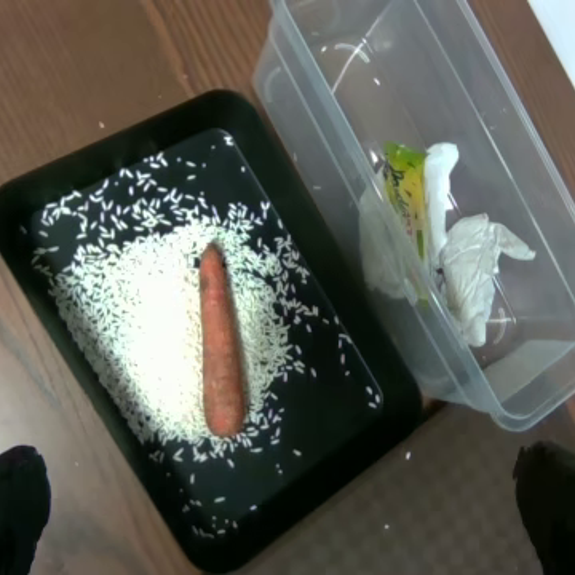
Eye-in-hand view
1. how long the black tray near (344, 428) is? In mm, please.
282 mm.
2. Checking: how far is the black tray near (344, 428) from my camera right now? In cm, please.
38.6 cm.
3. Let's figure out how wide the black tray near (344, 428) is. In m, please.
0.199 m.
